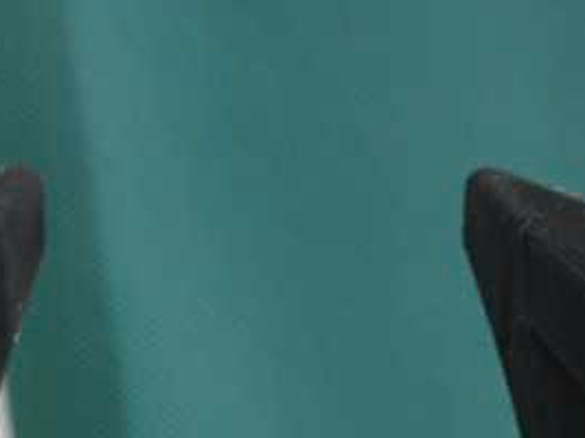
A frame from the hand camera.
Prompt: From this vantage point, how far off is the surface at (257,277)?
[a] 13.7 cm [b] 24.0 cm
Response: [b]

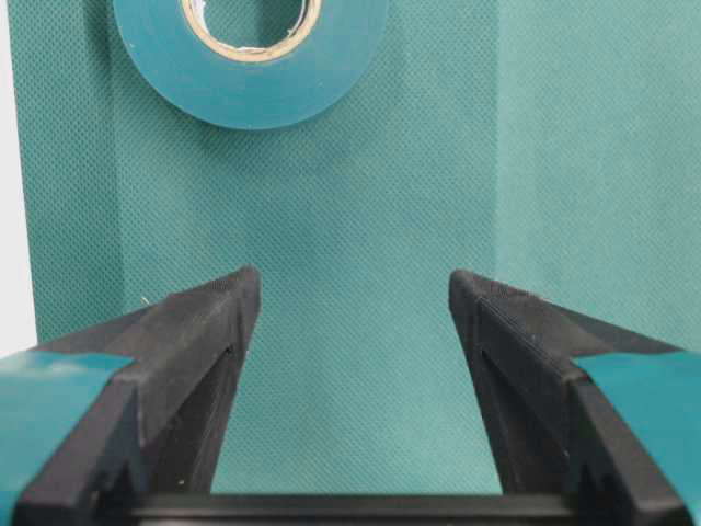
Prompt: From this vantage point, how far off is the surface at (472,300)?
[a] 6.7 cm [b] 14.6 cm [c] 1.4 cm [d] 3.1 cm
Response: [b]

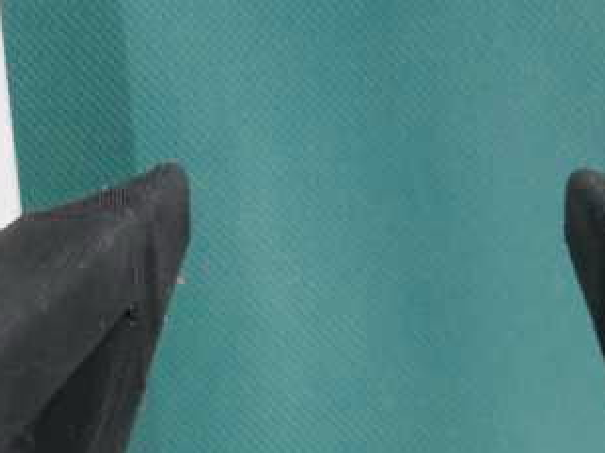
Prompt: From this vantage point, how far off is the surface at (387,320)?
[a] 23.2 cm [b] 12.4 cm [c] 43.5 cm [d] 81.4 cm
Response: [a]

